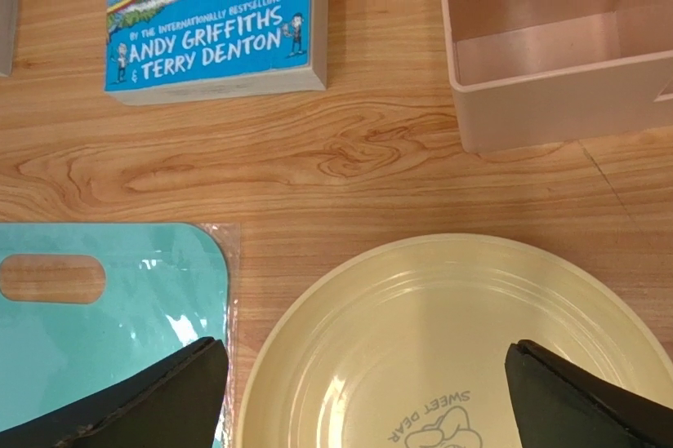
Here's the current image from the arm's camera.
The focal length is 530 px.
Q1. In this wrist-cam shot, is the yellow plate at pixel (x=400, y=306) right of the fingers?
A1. yep

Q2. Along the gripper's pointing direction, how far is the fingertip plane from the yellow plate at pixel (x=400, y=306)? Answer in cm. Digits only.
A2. 8.1

